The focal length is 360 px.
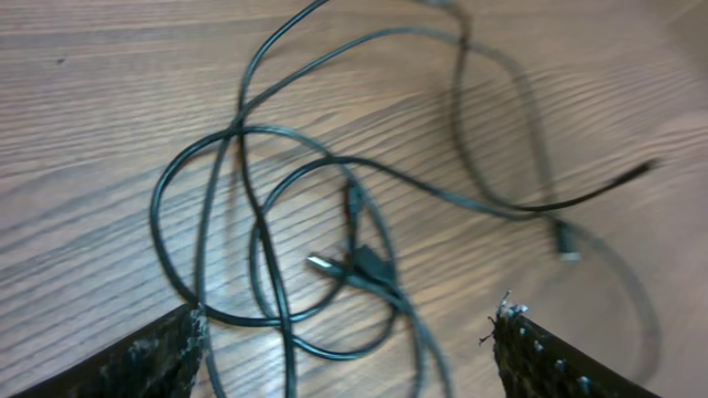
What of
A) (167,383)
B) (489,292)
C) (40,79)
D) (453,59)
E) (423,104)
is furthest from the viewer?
(453,59)

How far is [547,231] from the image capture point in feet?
1.059

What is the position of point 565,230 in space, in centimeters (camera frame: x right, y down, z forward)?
(19.5, 2.9, 33.2)

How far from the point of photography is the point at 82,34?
23.1 centimetres

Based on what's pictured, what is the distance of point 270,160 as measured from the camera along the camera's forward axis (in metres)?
0.247

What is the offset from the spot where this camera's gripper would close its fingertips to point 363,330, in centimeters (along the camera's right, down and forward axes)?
(0.6, 4.9, 13.3)

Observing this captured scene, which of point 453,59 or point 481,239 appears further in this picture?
point 453,59

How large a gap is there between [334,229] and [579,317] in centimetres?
22.3

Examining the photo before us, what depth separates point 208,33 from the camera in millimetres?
267

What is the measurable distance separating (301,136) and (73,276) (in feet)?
0.519

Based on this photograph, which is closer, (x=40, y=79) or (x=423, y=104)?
(x=40, y=79)

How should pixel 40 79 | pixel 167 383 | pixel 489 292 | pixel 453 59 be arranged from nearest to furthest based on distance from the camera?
pixel 167 383 < pixel 40 79 < pixel 489 292 < pixel 453 59

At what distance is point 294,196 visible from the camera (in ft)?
0.802

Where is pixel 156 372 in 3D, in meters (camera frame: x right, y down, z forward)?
(-0.041, 0.036, 0.074)

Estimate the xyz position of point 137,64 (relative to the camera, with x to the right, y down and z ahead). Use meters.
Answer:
(-0.145, -0.090, 0.237)

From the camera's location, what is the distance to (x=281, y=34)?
29.2cm

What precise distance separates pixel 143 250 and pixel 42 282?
1.79 inches

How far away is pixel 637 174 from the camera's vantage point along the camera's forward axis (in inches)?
16.24

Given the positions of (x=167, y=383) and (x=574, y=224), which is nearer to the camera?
(x=167, y=383)

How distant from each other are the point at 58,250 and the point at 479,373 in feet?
0.869

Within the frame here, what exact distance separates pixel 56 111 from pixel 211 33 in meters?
0.116

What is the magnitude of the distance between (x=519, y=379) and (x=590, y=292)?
11.33 inches

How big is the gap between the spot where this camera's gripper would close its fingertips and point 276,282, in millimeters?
132

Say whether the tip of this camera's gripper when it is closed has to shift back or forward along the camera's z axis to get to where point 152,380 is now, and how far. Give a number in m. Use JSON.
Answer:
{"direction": "back", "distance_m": 0.022}

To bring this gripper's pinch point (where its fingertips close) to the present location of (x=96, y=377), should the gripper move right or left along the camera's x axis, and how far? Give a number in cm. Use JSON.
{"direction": "left", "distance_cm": 4.1}

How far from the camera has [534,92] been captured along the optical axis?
0.397 meters

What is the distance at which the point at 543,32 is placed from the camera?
0.454 meters
